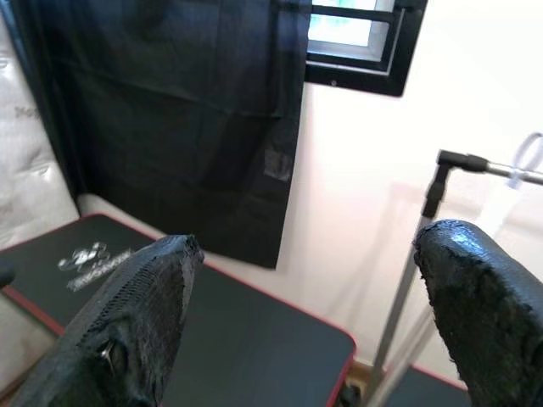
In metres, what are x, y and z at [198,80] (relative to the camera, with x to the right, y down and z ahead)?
(-0.159, -0.256, 0.742)

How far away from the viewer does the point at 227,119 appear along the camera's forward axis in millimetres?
750

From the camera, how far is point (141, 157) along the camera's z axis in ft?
3.000

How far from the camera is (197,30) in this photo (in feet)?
2.284

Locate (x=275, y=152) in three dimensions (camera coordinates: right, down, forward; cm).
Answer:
(0.8, -10.5, 76.7)

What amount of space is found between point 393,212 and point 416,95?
255 mm

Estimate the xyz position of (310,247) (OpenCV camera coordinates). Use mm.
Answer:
(100, 122, 880)

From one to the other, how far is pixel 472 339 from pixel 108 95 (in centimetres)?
98.2

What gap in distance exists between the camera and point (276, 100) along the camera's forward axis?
712 mm

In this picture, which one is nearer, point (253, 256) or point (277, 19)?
point (277, 19)

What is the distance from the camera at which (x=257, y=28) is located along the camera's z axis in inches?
25.56

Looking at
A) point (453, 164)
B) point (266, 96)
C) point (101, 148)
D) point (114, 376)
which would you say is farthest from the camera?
point (101, 148)

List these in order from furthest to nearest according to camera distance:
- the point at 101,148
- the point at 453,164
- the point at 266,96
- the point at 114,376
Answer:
the point at 101,148, the point at 266,96, the point at 453,164, the point at 114,376

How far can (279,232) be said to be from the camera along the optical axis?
0.846 m

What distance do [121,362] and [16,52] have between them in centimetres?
103.6

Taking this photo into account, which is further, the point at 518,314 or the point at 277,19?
the point at 277,19

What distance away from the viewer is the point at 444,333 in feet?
0.280

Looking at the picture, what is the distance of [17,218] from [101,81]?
15.91 inches

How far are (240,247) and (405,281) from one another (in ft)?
1.389

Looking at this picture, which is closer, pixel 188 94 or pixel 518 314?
pixel 518 314

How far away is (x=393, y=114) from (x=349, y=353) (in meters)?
0.449

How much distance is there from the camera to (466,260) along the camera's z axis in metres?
0.077

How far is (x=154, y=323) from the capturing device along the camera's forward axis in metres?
0.074
